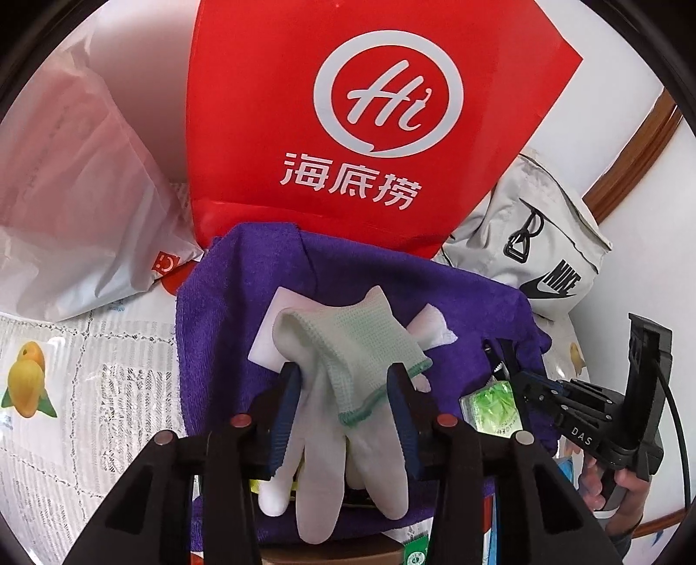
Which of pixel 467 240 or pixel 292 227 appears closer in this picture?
pixel 292 227

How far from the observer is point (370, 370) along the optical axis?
13.0 centimetres

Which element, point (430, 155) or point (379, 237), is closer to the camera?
point (430, 155)

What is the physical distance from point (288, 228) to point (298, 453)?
5.95 inches

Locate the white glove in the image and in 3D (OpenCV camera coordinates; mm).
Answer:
(344,383), at (0, 38, 122)

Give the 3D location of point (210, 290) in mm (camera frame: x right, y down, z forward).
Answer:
(-82, -7, 149)

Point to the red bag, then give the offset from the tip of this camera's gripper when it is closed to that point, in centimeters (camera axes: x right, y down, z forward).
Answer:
(348, 109), offset (0.3, -14.0, -1.2)

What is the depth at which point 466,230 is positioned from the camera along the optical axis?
0.276 metres

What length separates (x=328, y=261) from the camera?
8.43 inches

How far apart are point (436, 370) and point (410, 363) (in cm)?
10.2

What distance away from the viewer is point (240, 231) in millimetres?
180

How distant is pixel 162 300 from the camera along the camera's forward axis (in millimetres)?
171

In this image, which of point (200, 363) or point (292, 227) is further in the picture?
point (292, 227)

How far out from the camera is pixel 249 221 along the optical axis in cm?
18.6

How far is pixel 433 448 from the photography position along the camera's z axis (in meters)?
0.069

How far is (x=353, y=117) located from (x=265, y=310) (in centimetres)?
14.3

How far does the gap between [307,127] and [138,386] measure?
197mm

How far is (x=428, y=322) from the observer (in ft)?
0.741

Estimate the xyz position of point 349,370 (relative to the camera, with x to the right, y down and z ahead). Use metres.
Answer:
(0.003, 0.033, 0.124)
